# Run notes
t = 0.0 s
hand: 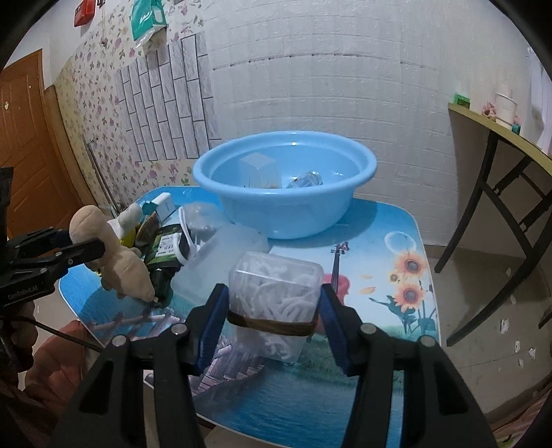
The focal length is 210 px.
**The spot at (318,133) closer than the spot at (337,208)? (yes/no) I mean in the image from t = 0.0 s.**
no

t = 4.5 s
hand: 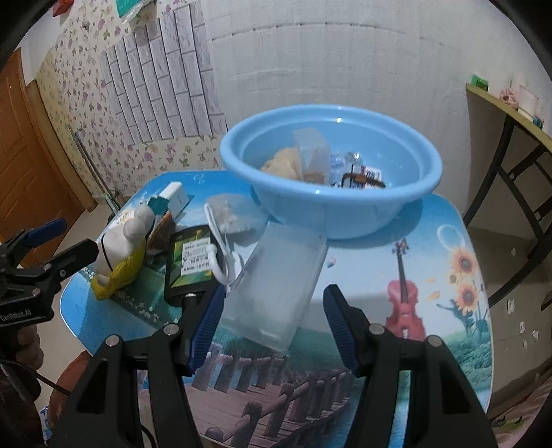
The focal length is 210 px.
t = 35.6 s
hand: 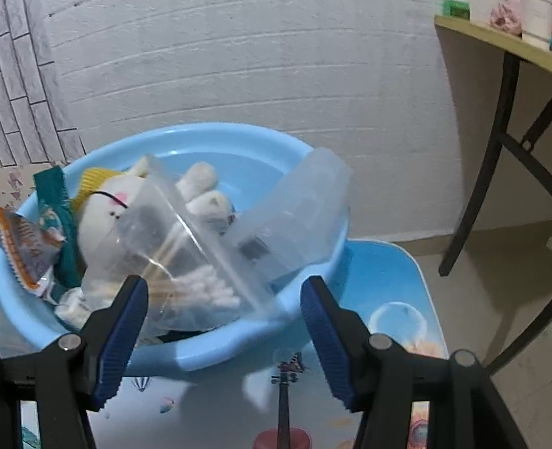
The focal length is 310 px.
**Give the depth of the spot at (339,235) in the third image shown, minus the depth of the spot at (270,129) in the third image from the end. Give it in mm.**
-570 mm

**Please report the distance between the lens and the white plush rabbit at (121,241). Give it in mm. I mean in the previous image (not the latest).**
approx. 179 mm

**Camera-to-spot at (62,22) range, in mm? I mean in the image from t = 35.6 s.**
approx. 453 mm

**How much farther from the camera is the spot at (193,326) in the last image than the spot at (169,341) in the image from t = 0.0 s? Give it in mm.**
67 mm

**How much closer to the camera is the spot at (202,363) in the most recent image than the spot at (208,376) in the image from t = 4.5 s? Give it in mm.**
29 mm

